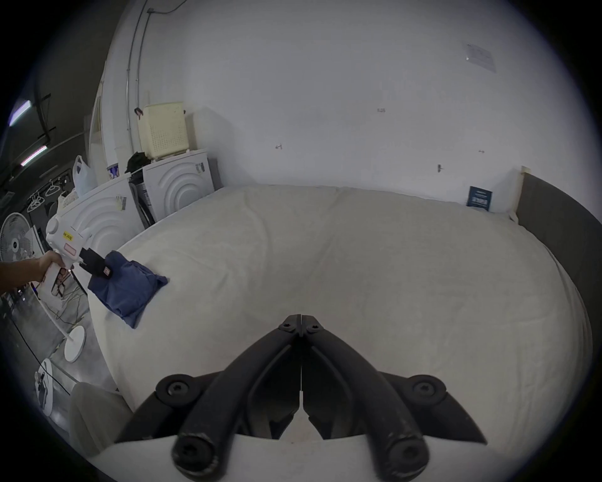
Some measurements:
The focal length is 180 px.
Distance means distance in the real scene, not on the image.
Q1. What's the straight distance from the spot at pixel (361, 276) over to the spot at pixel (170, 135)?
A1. 162.3 cm

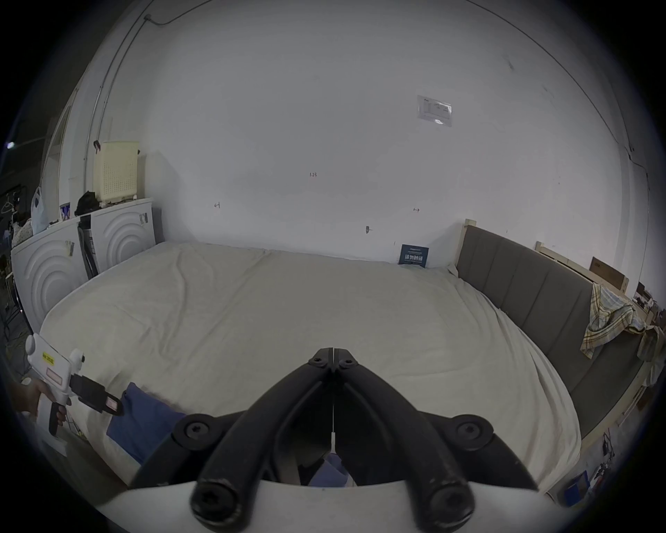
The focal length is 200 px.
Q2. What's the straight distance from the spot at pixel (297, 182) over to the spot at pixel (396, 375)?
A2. 104.0 cm

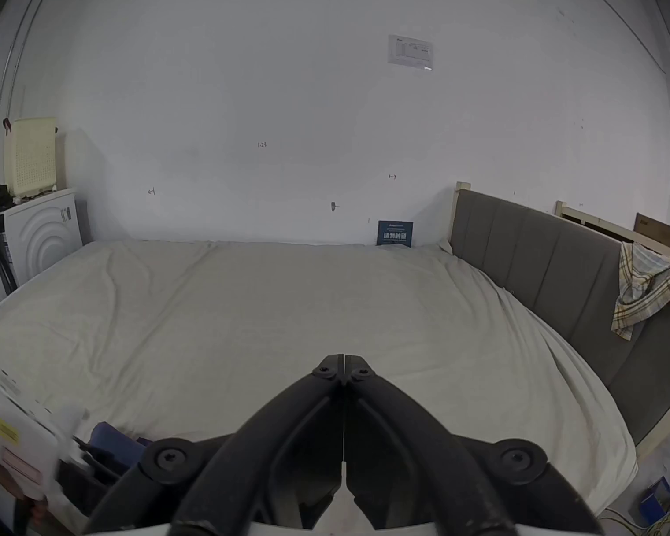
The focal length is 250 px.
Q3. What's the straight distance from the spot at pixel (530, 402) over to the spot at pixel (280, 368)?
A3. 49.2 cm

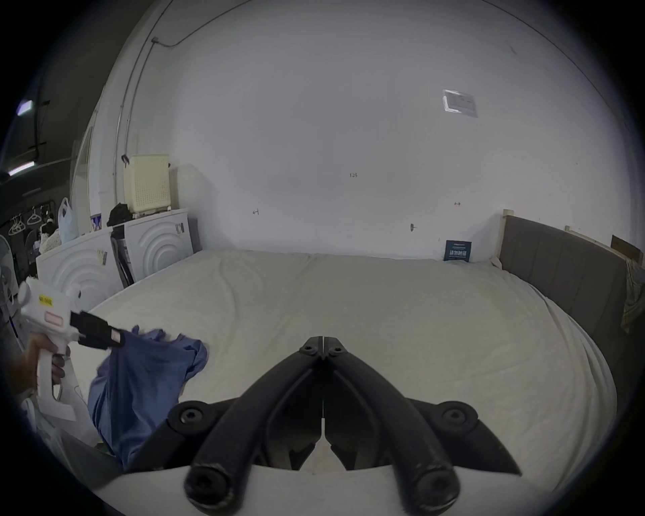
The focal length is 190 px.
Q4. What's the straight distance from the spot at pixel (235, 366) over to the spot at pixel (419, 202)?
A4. 109.2 cm

